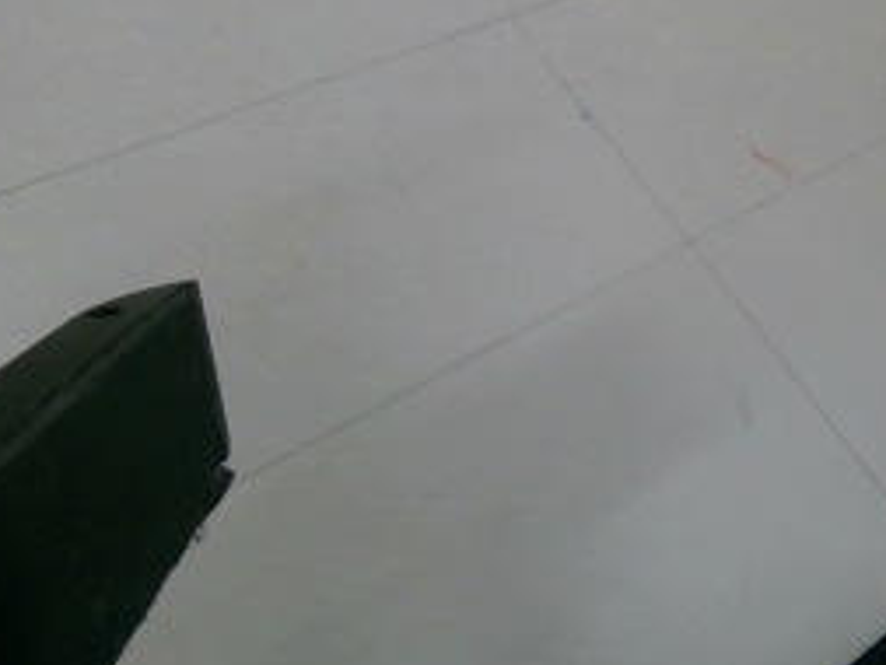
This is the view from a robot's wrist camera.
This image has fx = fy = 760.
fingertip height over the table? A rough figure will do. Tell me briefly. The drop is 8 cm.
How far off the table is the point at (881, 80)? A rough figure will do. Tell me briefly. It's 0 cm up.
